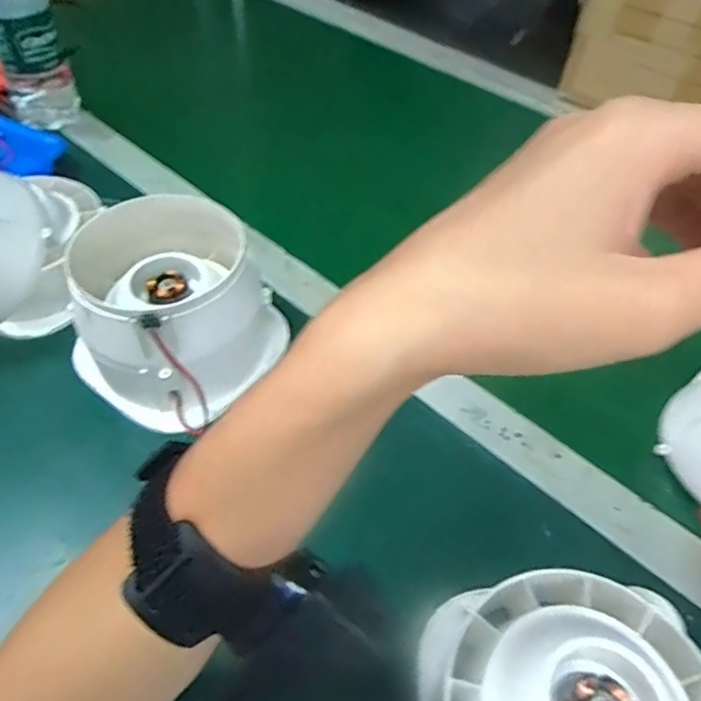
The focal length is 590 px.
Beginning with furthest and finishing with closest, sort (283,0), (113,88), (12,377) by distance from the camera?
1. (283,0)
2. (113,88)
3. (12,377)

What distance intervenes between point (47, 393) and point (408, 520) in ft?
0.875

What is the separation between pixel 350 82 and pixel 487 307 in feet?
3.698

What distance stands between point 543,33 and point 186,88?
553mm

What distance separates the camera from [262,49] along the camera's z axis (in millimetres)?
1081

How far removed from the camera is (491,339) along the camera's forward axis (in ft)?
0.528

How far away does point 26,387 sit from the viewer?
424 mm

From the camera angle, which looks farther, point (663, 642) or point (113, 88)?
point (113, 88)

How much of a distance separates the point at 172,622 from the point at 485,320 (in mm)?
140

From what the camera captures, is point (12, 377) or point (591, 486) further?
point (12, 377)

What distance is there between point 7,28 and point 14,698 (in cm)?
59.1

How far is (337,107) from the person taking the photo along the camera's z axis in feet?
3.831

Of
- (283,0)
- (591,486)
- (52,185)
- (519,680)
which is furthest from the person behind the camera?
(283,0)

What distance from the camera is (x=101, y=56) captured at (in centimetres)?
79.7

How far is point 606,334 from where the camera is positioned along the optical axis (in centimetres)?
15.7

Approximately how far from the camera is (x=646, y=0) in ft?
1.884

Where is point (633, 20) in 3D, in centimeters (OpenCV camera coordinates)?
(28.7, -33.4, 59.2)

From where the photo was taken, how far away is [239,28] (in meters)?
1.061

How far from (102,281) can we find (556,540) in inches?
13.77

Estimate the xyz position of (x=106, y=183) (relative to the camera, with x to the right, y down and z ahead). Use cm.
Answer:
(-25.8, -17.6, 62.0)

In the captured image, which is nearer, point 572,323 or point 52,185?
point 572,323

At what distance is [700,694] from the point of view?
278 millimetres

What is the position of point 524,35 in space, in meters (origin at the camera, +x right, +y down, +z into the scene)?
(0.207, -0.376, 0.698)
